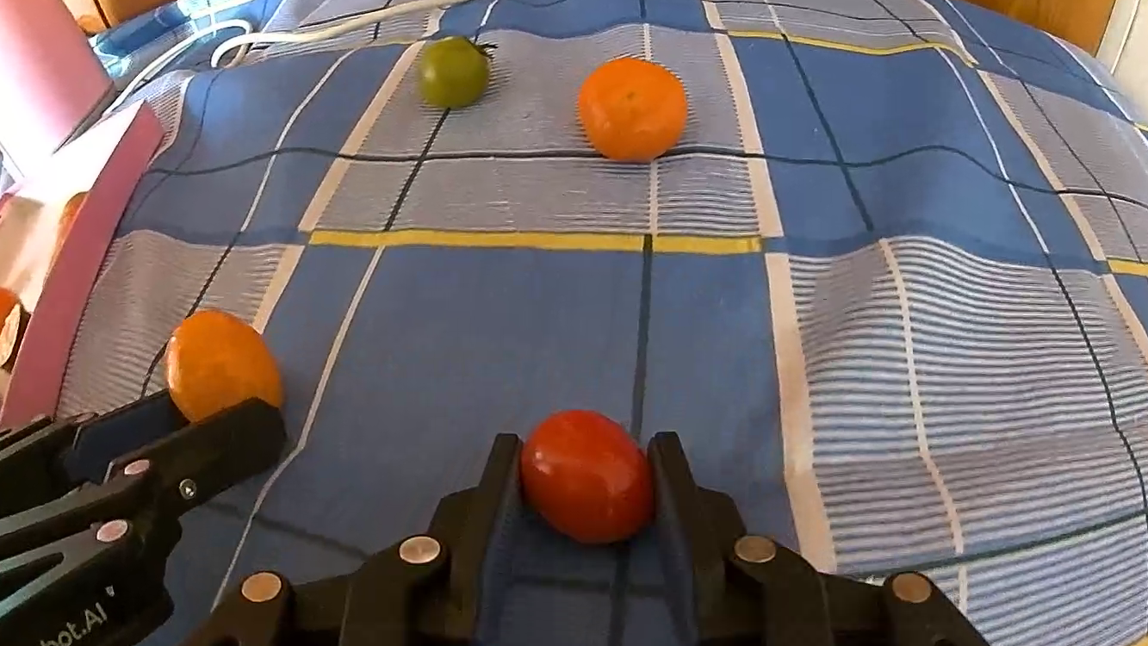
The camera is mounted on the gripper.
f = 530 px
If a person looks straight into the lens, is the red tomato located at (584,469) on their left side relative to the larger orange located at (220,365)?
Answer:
yes
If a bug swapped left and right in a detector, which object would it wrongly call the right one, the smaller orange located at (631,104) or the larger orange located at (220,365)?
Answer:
the larger orange
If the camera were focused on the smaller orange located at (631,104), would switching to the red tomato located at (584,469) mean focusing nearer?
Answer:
yes
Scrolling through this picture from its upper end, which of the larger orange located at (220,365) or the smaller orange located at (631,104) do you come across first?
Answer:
the smaller orange
